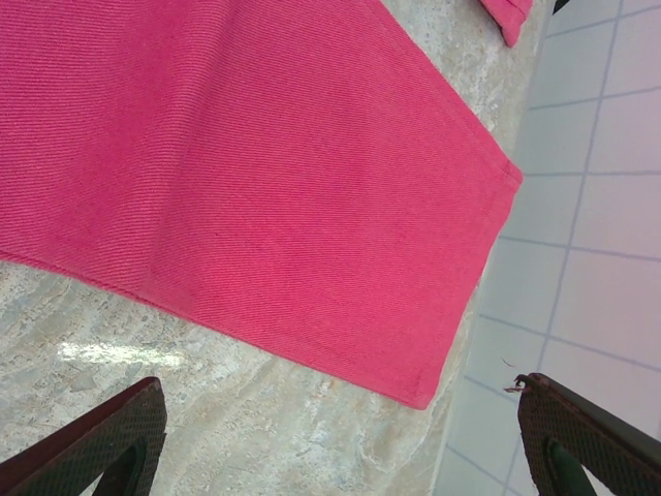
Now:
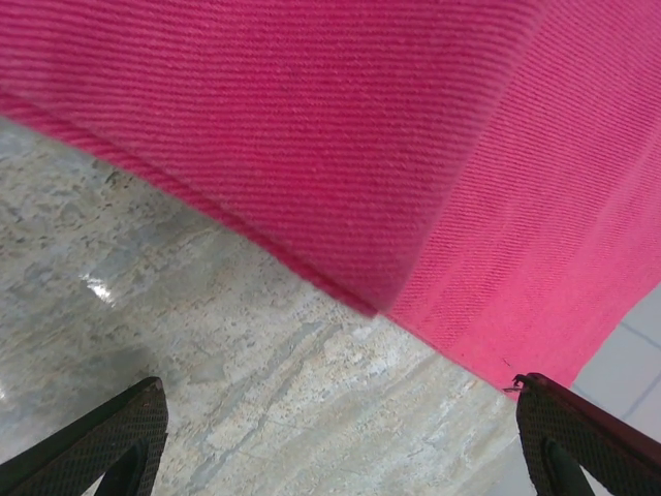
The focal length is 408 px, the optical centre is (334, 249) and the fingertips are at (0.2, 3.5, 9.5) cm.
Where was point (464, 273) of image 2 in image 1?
[257, 290]
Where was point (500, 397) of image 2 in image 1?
[372, 395]
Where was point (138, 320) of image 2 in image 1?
[28, 351]
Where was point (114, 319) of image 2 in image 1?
[12, 351]
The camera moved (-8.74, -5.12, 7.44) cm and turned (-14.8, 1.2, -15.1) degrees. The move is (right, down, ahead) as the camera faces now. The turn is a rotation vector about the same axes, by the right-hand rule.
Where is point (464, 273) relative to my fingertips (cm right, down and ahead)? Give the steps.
Match in image 1: (257, 290)
Lens distortion: small
Corrected for the turn = (257, 290) rotated by (14.8, -1.2, 15.1) degrees = (253, 162)
Shift in x = 253 − 464 = -211 px
Pixels from centre = 253 − 334 = -81 px
Depth = (focal length × move right − pixels from centre × move ahead) ÷ shift = (408 × (-8.74) − (-81) × 7.44) ÷ (-211) = (-3565.92 − (-602.64)) ÷ (-211) = -2963.28 ÷ (-211) = 14.0 cm
Right of the camera = (x − centre x) × depth ÷ focal length = (464 − 334) × 14.0 ÷ 408 = 4.5 cm
Down from the camera = (y − centre y) × depth ÷ focal length = (273 − 249) × 14.0 ÷ 408 = 0.8 cm
From the fingertips = (right, down, depth) − fingertips = (4.5, 0.8, 14.0) − (0.2, 3.5, 9.5) = (4.3, -2.7, 4.5) cm
Between the fingers? no
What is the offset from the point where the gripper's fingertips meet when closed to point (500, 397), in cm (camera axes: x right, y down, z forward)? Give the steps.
Match in image 1: (372, 395)
Lens distortion: small
Corrected for the turn = (372, 395) rotated by (14.8, -1.2, 15.1) degrees = (338, 288)
Shift in x = 338 − 500 = -162 px
Pixels from centre = 338 − 334 = 4 px
Depth = (focal length × move right − pixels from centre × move ahead) ÷ shift = (408 × (-8.74) − 4 × 7.44) ÷ (-162) = (-3565.92 − 29.76) ÷ (-162) = -3595.68 ÷ (-162) = 22.2 cm
Right of the camera = (x − centre x) × depth ÷ focal length = (500 − 334) × 22.2 ÷ 408 = 9.0 cm
Down from the camera = (y − centre y) × depth ÷ focal length = (397 − 249) × 22.2 ÷ 408 = 8.1 cm
From the fingertips = (right, down, depth) − fingertips = (9.0, 8.1, 22.2) − (0.2, 3.5, 9.5) = (8.8, 4.6, 12.7) cm
Between the fingers? no
